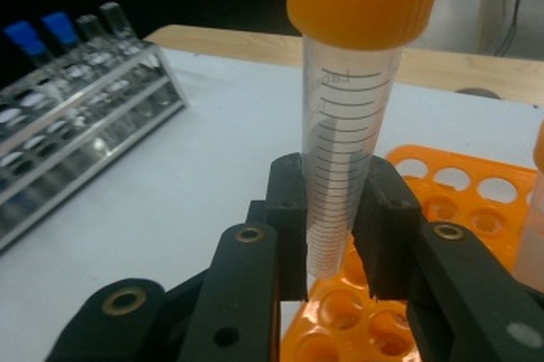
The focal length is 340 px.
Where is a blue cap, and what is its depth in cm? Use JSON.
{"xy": [19, 30], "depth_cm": 25.4}
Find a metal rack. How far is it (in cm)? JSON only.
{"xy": [58, 142], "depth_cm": 29.2}
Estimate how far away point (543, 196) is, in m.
0.098
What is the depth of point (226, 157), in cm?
30.5
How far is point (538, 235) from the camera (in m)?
0.109
